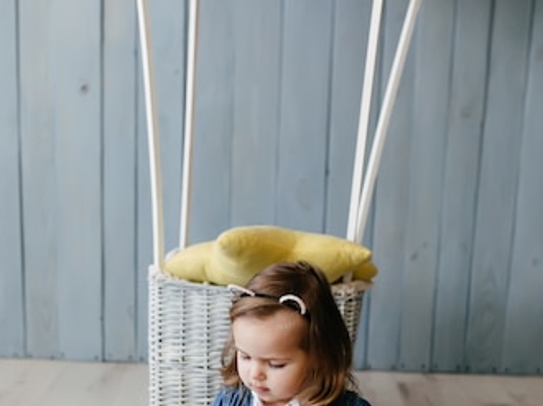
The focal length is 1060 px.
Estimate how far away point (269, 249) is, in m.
1.816
